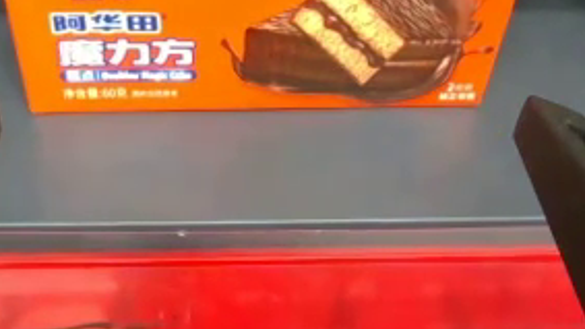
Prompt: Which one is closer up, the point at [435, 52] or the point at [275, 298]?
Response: the point at [275, 298]

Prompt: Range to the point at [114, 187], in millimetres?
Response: around 238 mm

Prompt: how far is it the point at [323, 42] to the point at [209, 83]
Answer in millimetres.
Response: around 47 mm

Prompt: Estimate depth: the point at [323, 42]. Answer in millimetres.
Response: around 256 mm

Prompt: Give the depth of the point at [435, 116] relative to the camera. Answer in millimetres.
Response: around 281 mm

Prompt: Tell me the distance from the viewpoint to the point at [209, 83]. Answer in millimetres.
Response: around 263 mm

